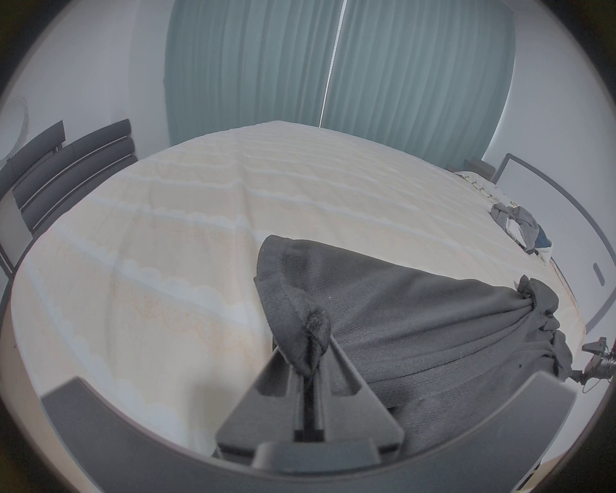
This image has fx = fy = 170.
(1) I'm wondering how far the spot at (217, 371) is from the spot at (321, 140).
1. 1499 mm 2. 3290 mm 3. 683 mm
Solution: 3.
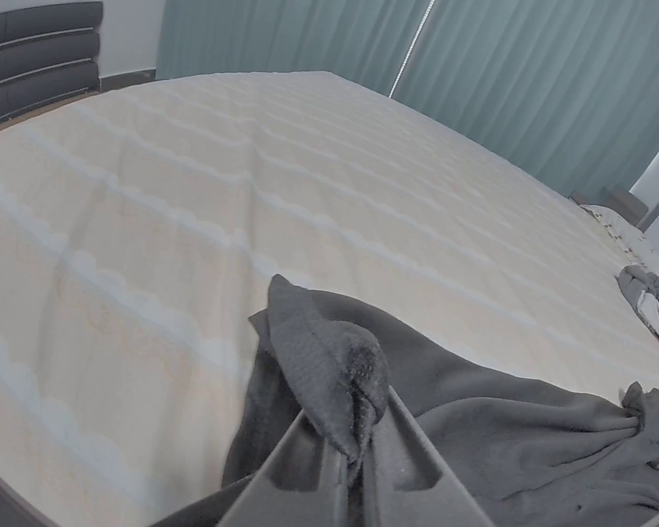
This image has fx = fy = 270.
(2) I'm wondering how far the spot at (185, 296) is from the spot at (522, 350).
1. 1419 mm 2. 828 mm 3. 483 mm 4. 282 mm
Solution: 4.
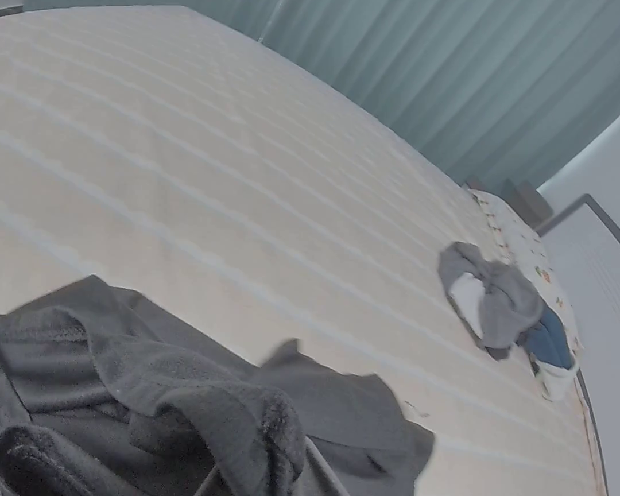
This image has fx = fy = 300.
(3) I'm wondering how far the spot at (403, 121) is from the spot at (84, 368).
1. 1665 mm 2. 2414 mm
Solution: 1.
